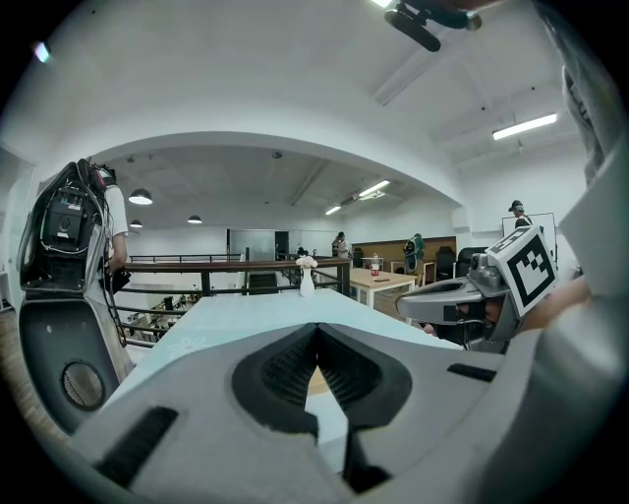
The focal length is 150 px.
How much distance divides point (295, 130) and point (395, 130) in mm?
1766

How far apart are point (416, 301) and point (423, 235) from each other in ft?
16.243

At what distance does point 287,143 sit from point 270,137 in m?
0.174

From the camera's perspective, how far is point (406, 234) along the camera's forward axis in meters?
4.401

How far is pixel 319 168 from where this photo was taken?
3.755m

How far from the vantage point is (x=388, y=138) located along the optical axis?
5.567 feet

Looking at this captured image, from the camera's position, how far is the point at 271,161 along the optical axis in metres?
3.550

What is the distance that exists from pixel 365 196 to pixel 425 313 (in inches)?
189.21

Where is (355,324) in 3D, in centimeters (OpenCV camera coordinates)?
(18.2, 31.9, 60.5)

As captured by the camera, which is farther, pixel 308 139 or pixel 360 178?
pixel 360 178

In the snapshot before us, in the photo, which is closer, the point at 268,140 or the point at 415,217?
the point at 268,140

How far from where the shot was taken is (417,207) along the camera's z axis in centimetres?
406.1

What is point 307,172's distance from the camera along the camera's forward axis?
4.170 metres

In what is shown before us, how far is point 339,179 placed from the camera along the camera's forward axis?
4.405 metres

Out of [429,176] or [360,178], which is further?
[360,178]

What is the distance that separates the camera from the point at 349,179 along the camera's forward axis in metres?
4.414

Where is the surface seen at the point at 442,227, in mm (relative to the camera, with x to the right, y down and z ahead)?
(3599, -681, 3363)

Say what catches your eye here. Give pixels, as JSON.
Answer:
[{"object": "container", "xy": [317, 381]}]
